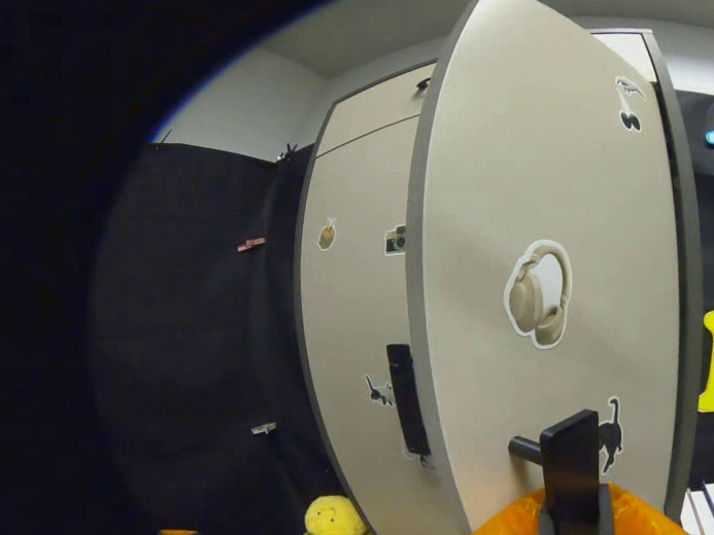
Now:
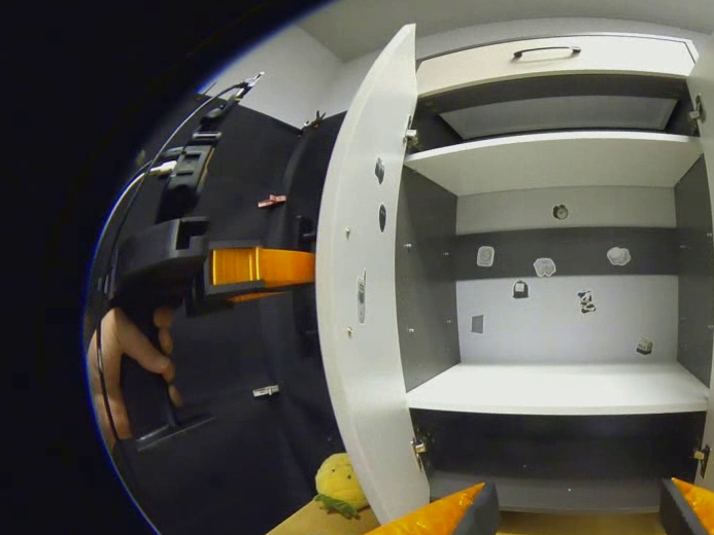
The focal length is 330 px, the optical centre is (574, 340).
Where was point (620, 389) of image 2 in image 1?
hidden
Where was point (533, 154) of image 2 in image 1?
hidden
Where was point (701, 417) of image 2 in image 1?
hidden
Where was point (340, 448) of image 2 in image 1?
[333, 488]
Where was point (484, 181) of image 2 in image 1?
hidden
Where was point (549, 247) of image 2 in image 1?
hidden
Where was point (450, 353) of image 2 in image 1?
hidden
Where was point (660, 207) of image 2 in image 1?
hidden
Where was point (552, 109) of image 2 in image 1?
hidden
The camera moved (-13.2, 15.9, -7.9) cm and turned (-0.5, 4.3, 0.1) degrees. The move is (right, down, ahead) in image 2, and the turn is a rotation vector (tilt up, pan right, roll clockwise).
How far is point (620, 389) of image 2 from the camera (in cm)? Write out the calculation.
In image 1: hidden, so can't triangulate
Estimated depth ≈ 53.9 cm
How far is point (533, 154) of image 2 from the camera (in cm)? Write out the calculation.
In image 1: hidden, so can't triangulate
Estimated depth ≈ 48.2 cm
